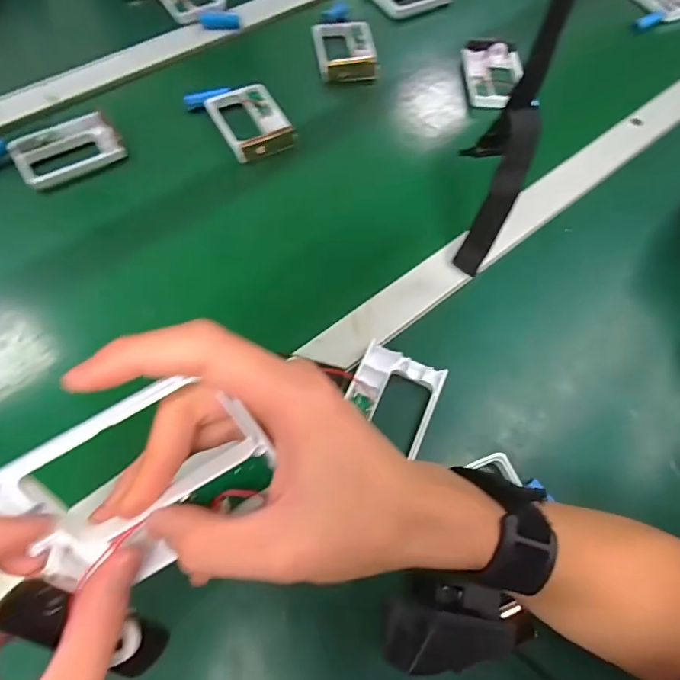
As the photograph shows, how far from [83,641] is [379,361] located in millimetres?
267

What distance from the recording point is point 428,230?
480 mm

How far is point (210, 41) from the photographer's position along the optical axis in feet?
1.897

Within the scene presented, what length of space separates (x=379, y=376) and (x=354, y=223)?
20.1 centimetres

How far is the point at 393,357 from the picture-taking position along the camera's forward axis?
0.380 m

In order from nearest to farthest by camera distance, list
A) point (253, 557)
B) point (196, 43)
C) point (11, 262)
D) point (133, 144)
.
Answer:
point (253, 557), point (11, 262), point (133, 144), point (196, 43)

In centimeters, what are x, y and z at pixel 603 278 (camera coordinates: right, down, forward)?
(26.0, -6.1, 45.0)

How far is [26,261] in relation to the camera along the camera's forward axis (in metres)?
0.444

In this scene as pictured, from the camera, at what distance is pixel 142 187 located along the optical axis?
48.0 centimetres

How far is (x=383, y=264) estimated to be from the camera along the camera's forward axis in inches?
19.67

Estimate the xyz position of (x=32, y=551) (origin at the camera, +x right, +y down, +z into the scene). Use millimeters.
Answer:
(-109, 75, 161)

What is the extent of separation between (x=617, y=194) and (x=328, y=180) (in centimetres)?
30.4

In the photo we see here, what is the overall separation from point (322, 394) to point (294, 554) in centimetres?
5.4

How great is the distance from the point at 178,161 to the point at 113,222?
0.094 meters

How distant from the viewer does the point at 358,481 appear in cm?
16.1

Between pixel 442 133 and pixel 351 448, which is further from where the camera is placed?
pixel 442 133

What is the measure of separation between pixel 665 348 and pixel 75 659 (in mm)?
467

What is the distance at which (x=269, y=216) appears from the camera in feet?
1.634

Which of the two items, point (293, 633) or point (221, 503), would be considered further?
point (293, 633)

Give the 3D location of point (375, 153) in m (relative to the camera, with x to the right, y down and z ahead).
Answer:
(0.038, -0.201, 0.491)

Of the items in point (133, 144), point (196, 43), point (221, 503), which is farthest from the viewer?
point (196, 43)

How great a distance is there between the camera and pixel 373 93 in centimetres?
54.9

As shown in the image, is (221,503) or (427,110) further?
(427,110)
